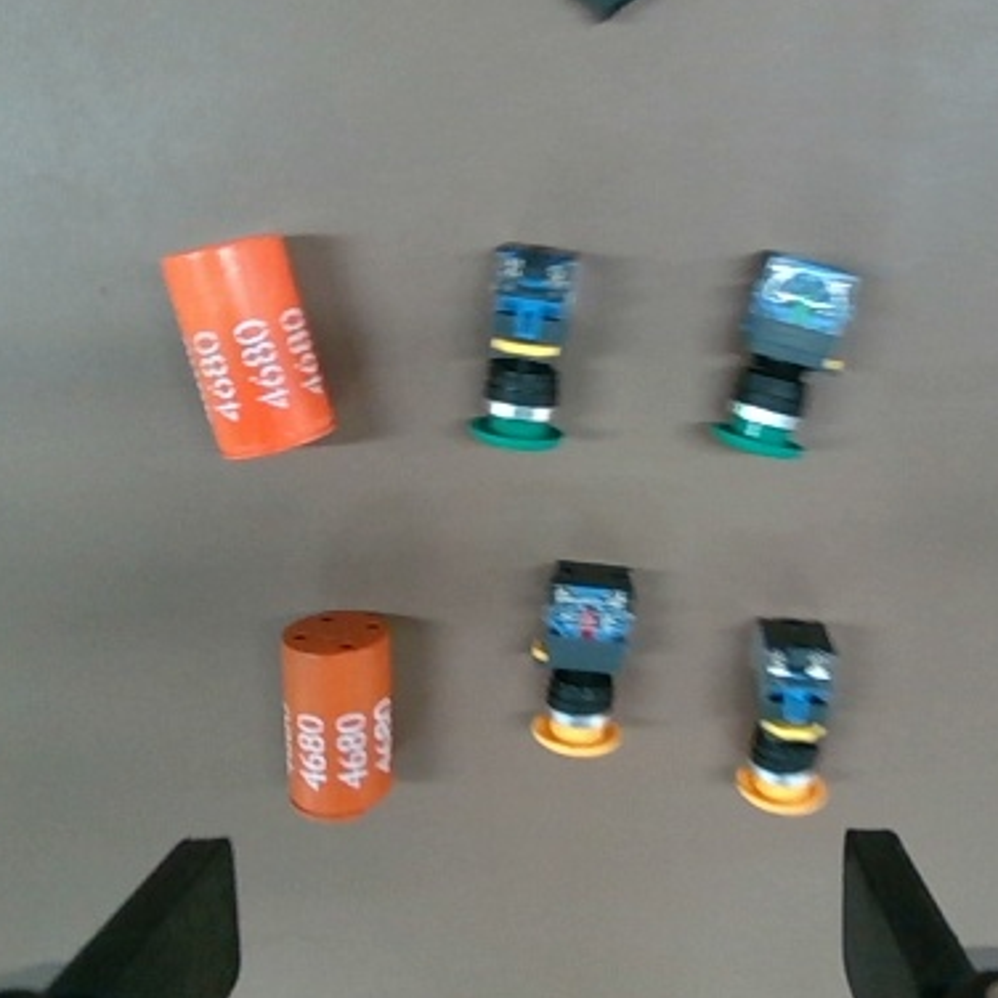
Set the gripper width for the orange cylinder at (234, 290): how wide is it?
4.5 centimetres
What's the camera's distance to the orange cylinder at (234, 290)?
38.4 centimetres
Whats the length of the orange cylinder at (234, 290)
7.9 centimetres
